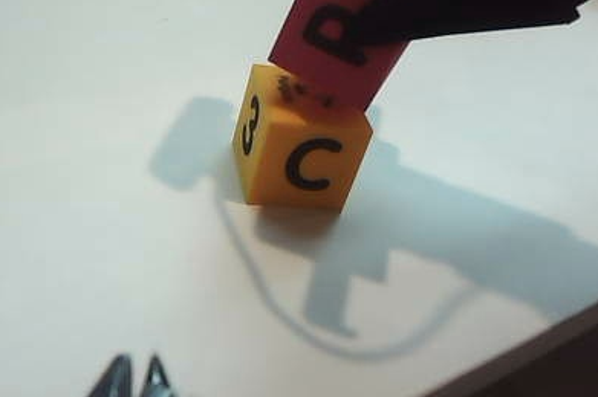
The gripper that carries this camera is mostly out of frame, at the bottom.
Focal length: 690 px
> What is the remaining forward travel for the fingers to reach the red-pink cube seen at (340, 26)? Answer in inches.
Approx. 8.4 inches.
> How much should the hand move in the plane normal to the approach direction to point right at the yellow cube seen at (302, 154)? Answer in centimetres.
Right: 5.2 centimetres / down: 9.8 centimetres.
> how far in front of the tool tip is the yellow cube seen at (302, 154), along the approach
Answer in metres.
Approx. 0.208 metres.
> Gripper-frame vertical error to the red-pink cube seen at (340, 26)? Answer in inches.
Down: 1.4 inches.
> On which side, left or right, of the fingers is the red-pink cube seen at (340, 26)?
Right.
